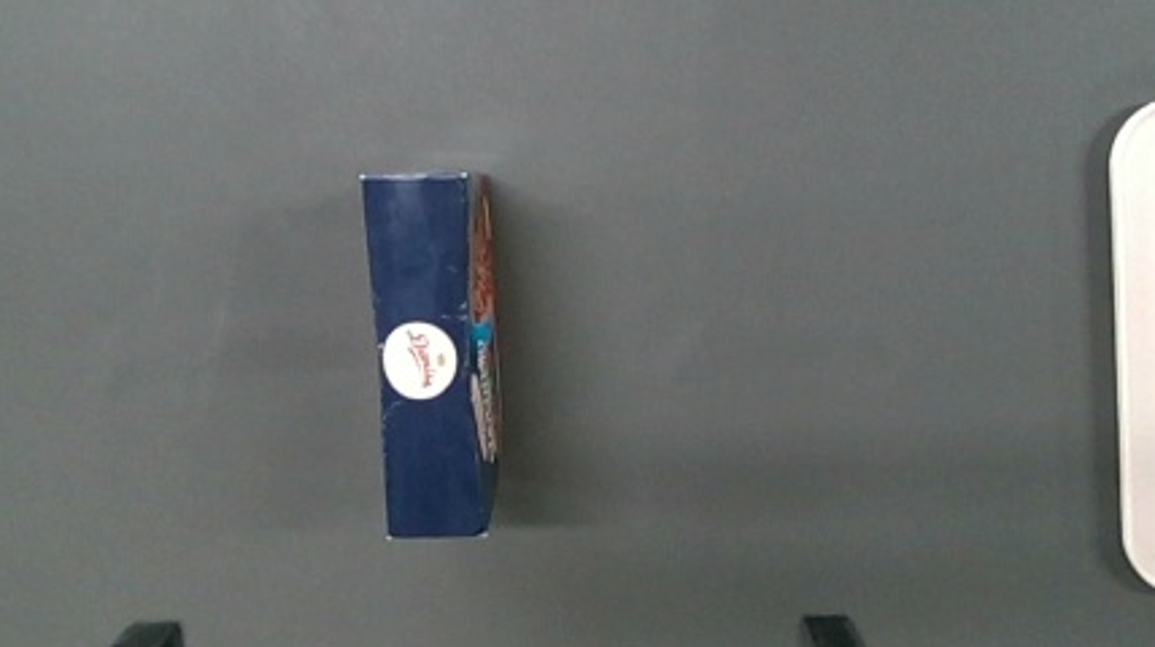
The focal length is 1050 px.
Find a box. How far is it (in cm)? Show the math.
Pixel: (430, 357)
Edge pixels: (424, 174), (449, 535)
Apparent size = sqrt((449 - 424)**2 + (535 - 174)**2) = 362 px
Real size ~ 15.8 cm
Depth = focal length * real size / apparent size = 1050 * 15.8 / 362 = 45.8 cm
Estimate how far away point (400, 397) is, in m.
0.451
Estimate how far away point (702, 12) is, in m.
0.531
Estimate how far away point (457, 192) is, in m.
0.440
